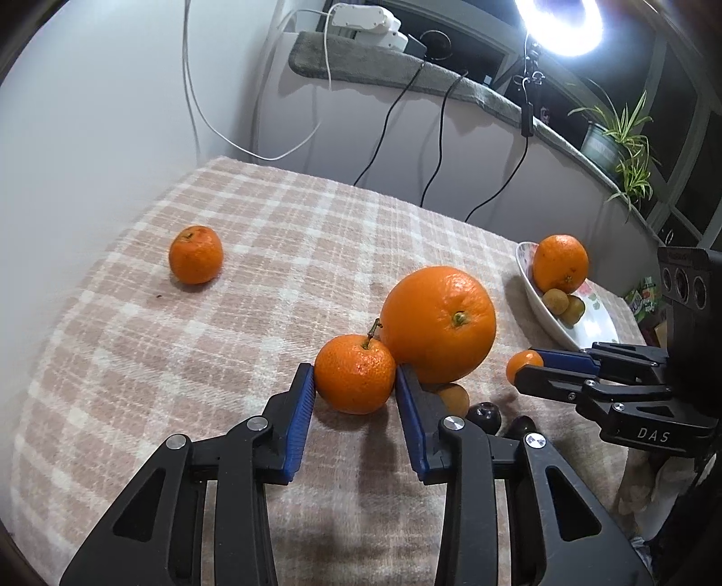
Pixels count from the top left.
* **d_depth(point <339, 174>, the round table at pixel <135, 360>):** 14.3 inches.
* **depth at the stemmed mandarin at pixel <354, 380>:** 4.2 inches.
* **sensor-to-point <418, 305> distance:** 4.8 inches.
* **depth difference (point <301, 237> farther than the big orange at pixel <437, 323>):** 4.1 inches.
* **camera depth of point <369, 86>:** 13.9 inches.
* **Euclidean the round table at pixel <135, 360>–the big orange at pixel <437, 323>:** 6.2 inches.
